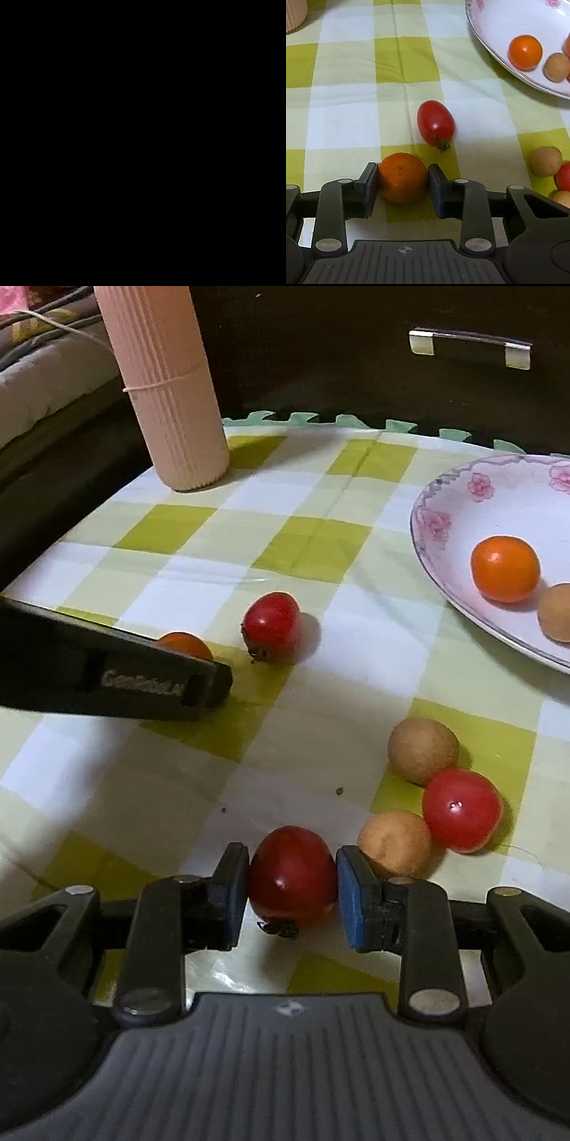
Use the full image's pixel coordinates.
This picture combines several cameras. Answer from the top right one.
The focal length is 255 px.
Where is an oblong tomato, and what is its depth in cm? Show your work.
Pixel: (435, 124)
Opposite edges: (417, 114), (454, 133)
Size in the image = sqrt((454 - 417)**2 + (133 - 114)**2) = 42 px
Physical size ~ 3.0 cm
Distance from the camera = focal length * physical size / size in the image = 255 * 3.0 / 42 = 18.2 cm
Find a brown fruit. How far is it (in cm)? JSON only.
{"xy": [546, 161], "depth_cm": 16.5}
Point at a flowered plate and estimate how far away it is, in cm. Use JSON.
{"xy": [490, 4], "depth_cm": 26.1}
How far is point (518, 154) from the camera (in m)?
0.188
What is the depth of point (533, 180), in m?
0.176
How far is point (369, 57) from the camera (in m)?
0.230
